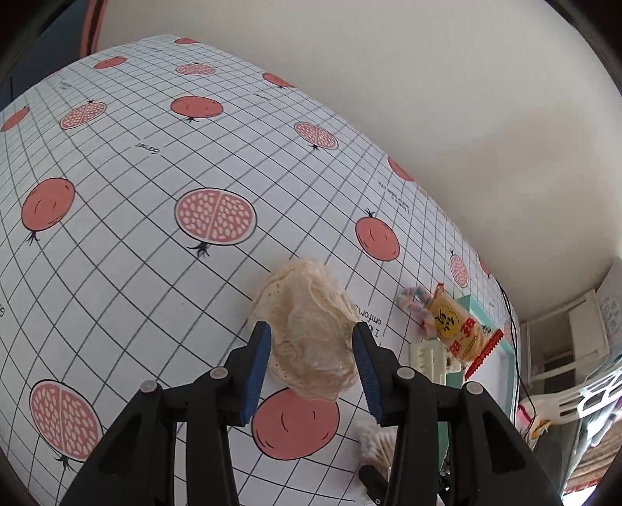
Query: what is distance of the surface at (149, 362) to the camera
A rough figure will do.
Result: about 119mm
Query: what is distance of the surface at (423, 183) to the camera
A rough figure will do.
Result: about 443mm
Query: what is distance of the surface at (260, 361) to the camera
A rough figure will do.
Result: about 91mm
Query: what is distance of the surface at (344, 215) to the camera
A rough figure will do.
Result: about 260mm
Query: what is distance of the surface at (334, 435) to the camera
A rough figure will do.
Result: about 154mm
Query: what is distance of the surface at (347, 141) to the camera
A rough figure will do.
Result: about 344mm
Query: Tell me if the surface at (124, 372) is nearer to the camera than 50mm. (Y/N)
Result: N
